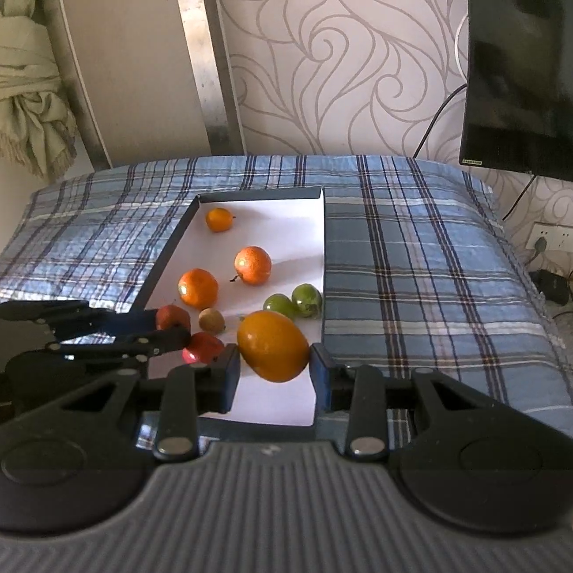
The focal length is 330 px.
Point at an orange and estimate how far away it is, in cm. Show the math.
Pixel: (273, 345)
Edges: (246, 316), (298, 374)
Size in pixels = sqrt((298 - 246)^2 + (374 - 316)^2) = 78 px
Real size: about 3.5 cm
Depth = focal length * real size / size in pixels = 330 * 3.5 / 78 = 14.8 cm
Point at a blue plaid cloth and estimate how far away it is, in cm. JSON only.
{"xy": [425, 280], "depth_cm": 32.6}
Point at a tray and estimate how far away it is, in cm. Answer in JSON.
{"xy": [283, 222], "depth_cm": 42.5}
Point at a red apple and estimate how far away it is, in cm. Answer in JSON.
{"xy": [204, 347], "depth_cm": 25.5}
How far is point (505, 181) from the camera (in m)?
0.605
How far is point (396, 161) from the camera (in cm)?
50.5
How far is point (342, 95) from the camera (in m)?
0.582
